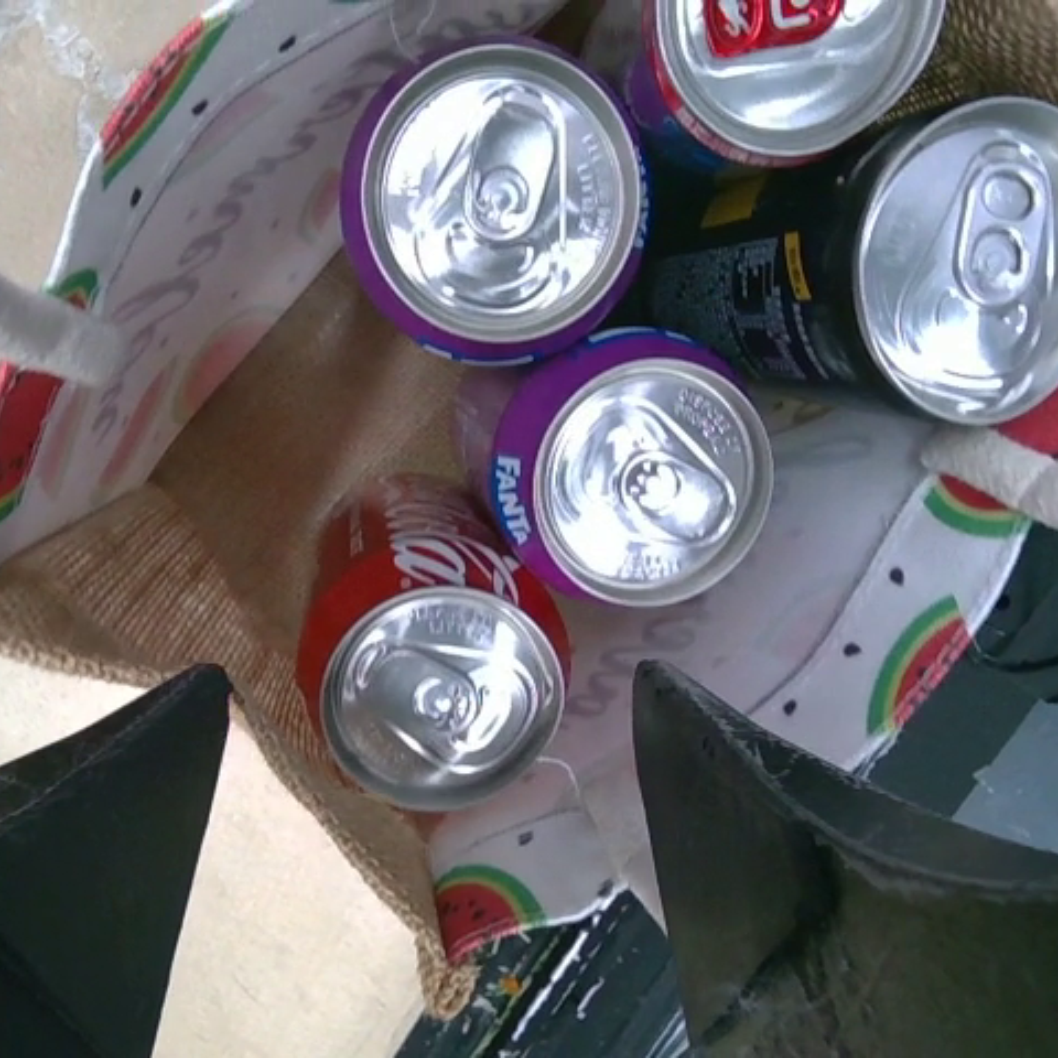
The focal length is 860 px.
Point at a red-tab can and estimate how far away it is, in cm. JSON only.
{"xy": [433, 649], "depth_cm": 18.5}
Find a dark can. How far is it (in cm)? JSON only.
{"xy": [929, 274], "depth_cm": 14.8}
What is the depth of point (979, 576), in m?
0.168
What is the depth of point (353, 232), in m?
0.171
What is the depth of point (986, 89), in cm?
15.9
